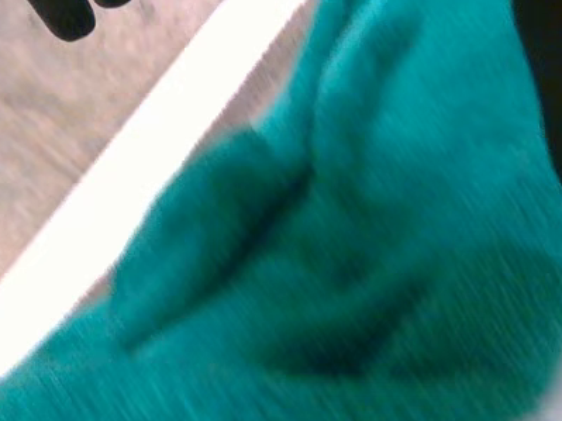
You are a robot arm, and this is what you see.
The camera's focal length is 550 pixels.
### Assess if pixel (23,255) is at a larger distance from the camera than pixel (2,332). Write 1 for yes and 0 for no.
1

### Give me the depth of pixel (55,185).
~24.3 inches.

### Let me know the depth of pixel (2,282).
~23.3 inches.

